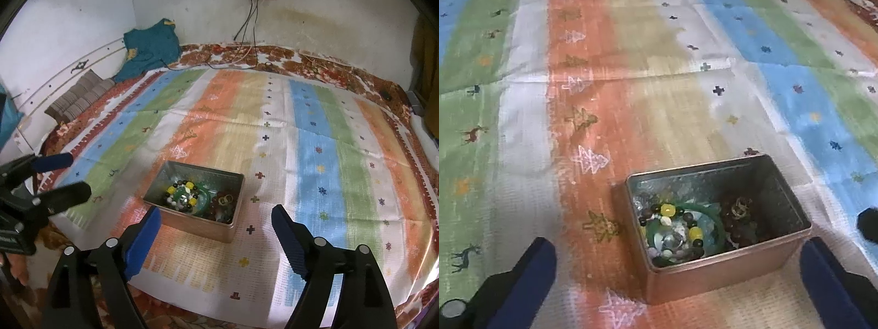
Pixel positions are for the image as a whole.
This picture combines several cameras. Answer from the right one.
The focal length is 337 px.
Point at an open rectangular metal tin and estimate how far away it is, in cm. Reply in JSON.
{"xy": [729, 274], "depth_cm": 26.1}
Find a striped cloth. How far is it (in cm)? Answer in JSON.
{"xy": [617, 77], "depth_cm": 45.9}
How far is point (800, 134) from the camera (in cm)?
43.8
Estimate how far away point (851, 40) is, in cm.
69.2
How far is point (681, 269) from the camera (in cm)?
22.7
